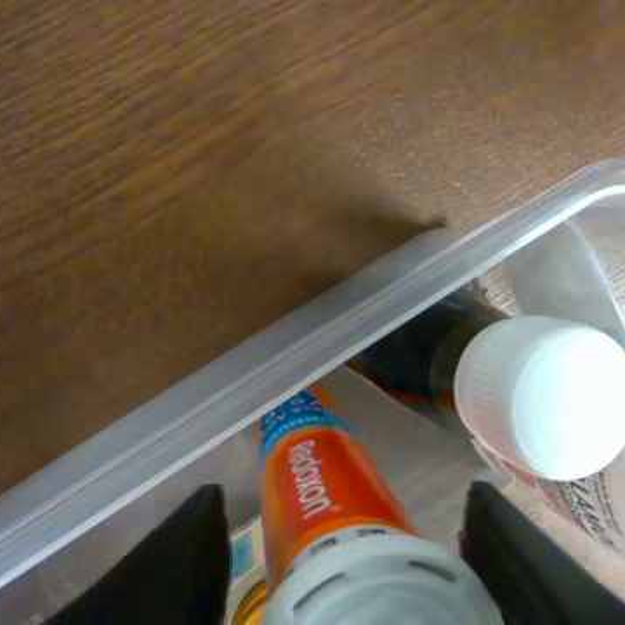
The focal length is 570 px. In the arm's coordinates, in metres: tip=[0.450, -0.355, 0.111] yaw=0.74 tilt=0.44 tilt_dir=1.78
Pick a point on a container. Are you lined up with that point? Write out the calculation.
Container: pixel (605, 245)
Where the gripper would land: (345, 513)
Gap right in the image ≈ 0.081 m
Gap up in the image ≈ 0.048 m
Image right, in the arm's axes = (cos(yaw), sin(yaw)) = (cos(0.74), sin(0.74)) = (0.738, 0.674)
Image up, in the arm's axes = (-sin(yaw), cos(yaw)) = (-0.674, 0.738)
Move = gap right · image right + gap up · image up = 0.081 · (0.738, 0.674) + 0.048 · (-0.674, 0.738) = (0.027, 0.090) m
New position = tip + move = (0.450, -0.355) + (0.027, 0.090) = (0.477, -0.265) m
Length of the move = √(0.027² + 0.090²) = 0.094 m
Lined up (within 0.02 m)? 0.094 ≥ 0.02, so no
